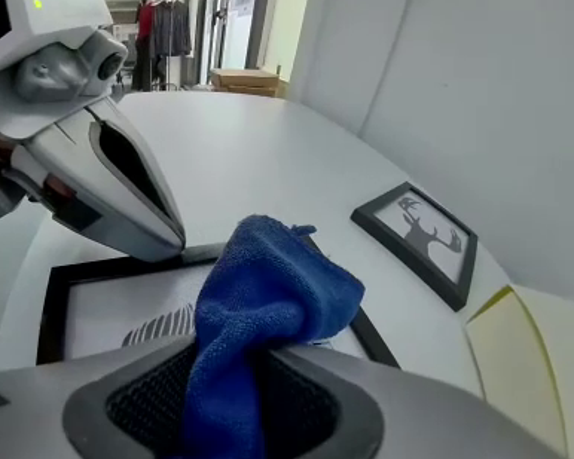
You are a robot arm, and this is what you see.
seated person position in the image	Not found.
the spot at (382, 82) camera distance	54.7 cm.
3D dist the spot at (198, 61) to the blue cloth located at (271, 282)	345.5 cm.
